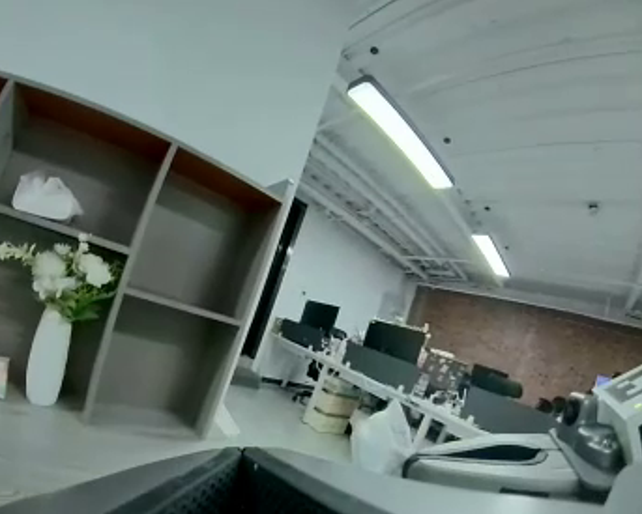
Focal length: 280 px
nearest to cam (pixel 309,101|pixel 234,301) = pixel 234,301
depth at pixel 433,311 = 557cm
farther item, pixel 373,367 vs pixel 304,393 = pixel 304,393
